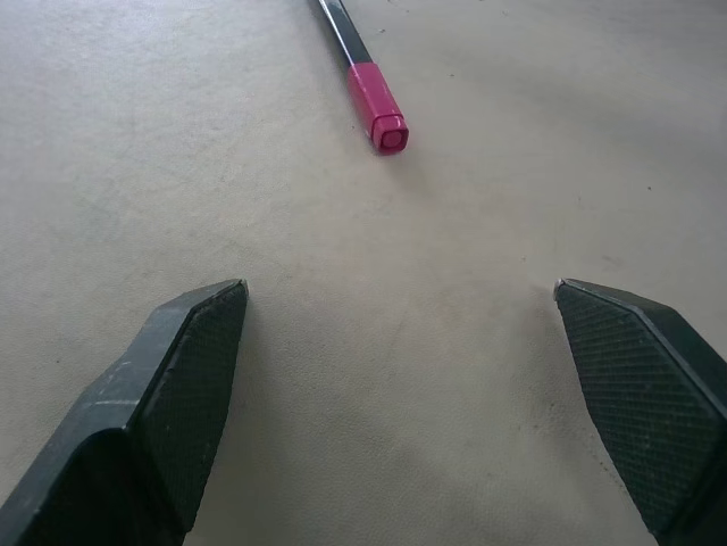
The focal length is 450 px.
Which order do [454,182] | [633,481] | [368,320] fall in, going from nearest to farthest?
[633,481] < [368,320] < [454,182]

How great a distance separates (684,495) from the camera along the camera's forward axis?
0.201 ft

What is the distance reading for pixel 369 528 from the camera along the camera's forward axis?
0.267ft

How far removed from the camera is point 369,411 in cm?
9.1

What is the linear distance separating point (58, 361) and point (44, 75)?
91mm

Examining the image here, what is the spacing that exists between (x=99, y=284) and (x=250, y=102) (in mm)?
67

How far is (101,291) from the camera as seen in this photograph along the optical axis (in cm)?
9.7

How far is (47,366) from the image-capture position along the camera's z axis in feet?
0.29

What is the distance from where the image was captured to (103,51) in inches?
5.42

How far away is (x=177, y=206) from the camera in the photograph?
11.0cm

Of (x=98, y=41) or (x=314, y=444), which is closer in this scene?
(x=314, y=444)

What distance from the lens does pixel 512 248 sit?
0.372ft

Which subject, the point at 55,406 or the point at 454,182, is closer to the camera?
the point at 55,406

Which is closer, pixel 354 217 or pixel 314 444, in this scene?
pixel 314 444

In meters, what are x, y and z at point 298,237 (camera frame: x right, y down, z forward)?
(-0.016, -0.010, 0.109)

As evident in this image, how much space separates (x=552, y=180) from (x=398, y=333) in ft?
0.21

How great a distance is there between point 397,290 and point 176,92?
8.9cm

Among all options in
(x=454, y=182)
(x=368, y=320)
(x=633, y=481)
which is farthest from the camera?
(x=454, y=182)

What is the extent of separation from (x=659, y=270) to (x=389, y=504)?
0.09 meters

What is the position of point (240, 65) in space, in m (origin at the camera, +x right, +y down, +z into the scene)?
(-0.039, -0.066, 0.139)

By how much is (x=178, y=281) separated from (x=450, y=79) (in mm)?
104

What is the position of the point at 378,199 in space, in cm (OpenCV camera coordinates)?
(0.4, -2.0, 11.7)

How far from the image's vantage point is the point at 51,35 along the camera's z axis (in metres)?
0.14
